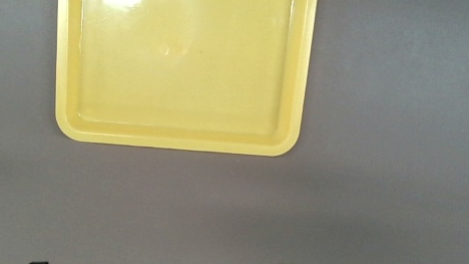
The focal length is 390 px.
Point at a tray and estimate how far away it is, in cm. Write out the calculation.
Pixel: (184, 39)
Endpoints: (58, 36), (308, 55)
Size in the image = √((308 − 58)² + (55 − 36)²) = 251 px
Actual size ≈ 33.2 cm
Distance from the camera = focal length × actual size ÷ size in the image = 390 × 33.2 ÷ 251 = 51.6 cm
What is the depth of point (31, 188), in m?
0.56
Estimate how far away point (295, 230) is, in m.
0.58
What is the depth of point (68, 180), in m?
0.56
